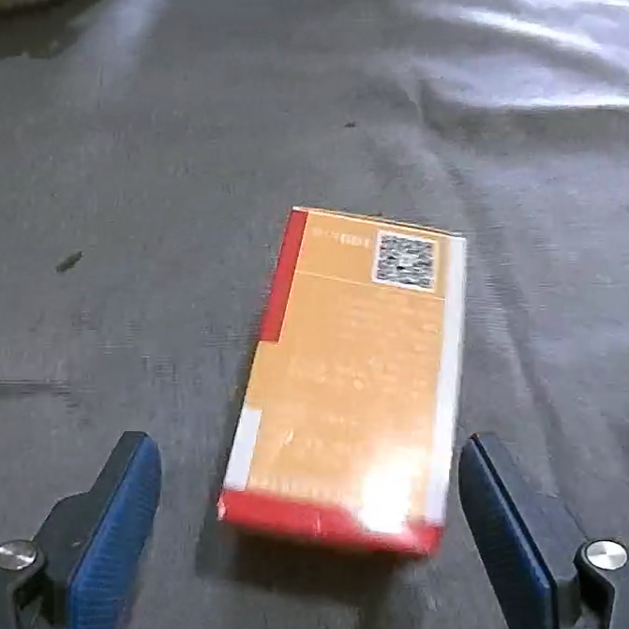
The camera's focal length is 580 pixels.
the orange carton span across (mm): 46
